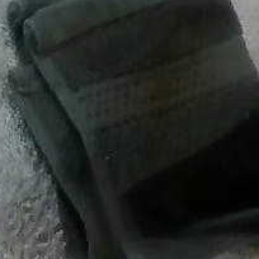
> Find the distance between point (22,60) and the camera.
369 millimetres
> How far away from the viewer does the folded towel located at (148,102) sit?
366 millimetres
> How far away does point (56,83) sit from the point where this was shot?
350 millimetres
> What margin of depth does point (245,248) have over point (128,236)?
72 millimetres
